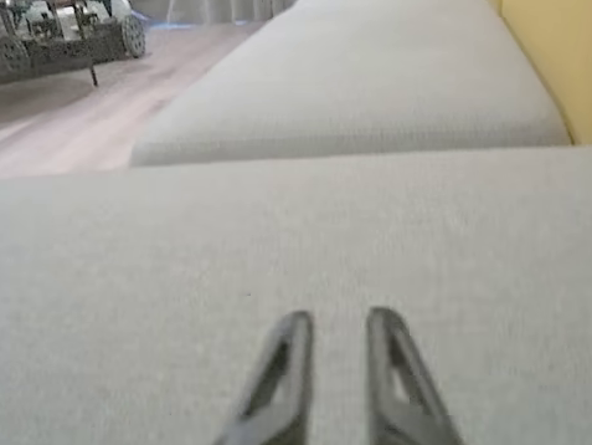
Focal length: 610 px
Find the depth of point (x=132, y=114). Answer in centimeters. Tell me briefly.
The camera sees point (x=132, y=114) at a depth of 227.8 cm.
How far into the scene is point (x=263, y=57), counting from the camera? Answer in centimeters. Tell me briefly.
The camera is separated from point (x=263, y=57) by 102.4 cm.
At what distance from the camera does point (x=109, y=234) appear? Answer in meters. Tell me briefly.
Point (x=109, y=234) has a depth from the camera of 0.446 m.
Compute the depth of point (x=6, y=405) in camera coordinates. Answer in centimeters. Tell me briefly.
Seen from the camera, point (x=6, y=405) lies at a depth of 30.4 cm.
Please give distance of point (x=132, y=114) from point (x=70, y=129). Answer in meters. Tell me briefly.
The 3D distance between point (x=132, y=114) and point (x=70, y=129) comes to 0.222 m.
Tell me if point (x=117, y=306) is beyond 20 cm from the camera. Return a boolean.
true
